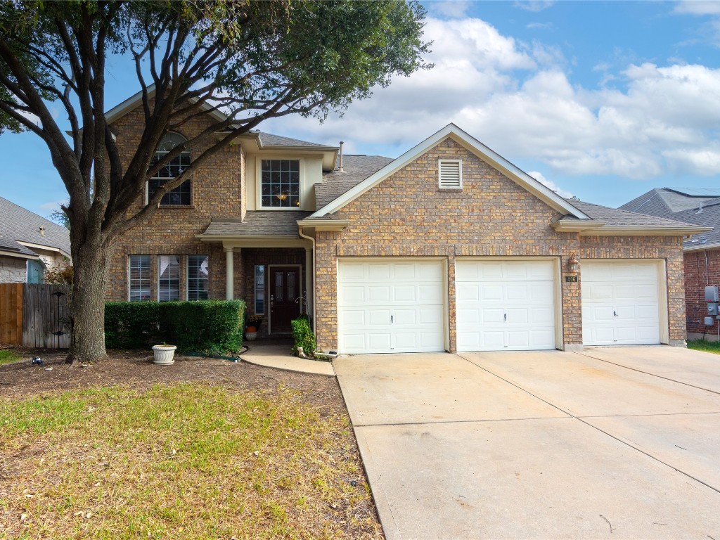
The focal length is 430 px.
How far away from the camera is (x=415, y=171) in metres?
10.6

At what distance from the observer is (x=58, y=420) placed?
5419mm

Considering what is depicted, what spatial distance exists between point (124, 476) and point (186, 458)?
0.59 metres

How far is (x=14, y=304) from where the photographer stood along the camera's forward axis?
1166cm

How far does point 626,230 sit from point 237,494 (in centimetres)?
1131

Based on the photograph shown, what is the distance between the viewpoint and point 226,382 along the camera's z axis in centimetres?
759

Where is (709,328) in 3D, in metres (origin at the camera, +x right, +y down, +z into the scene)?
(11.17, 1.88, 14.01)

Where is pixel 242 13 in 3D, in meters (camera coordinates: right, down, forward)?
(-2.25, -4.92, 8.09)

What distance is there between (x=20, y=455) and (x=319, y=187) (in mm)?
9649

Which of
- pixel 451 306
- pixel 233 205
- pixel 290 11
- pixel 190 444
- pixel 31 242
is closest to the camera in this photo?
pixel 190 444

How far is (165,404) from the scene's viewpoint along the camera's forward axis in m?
6.13

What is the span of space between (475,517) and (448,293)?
24.0 ft

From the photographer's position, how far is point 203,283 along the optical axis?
12.2 meters

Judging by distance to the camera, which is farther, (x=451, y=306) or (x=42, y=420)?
(x=451, y=306)

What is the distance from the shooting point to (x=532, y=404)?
21.1 feet

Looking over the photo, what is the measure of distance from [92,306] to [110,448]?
5.26 meters

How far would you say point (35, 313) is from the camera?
1137cm

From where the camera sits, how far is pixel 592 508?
362 centimetres

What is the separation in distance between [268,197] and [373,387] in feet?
26.2

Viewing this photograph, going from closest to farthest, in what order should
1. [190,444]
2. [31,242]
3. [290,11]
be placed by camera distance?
1. [190,444]
2. [290,11]
3. [31,242]

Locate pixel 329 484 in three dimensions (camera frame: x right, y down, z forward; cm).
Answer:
(-29, 199, 394)

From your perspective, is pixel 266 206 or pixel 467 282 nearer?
pixel 467 282

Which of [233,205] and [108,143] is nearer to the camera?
[108,143]
